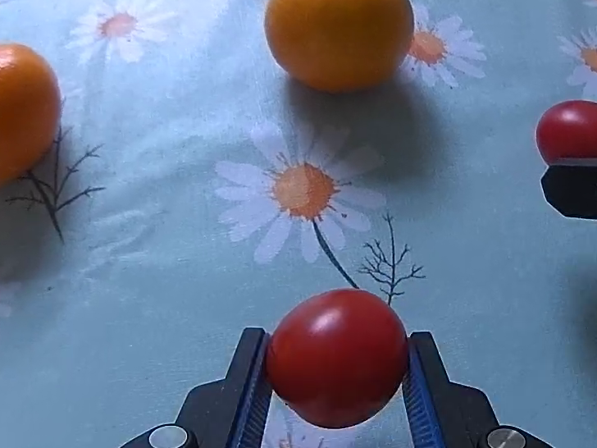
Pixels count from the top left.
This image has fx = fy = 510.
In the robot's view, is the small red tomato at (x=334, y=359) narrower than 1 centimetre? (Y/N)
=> N
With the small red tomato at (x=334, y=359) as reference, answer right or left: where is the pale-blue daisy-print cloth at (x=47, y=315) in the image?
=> left
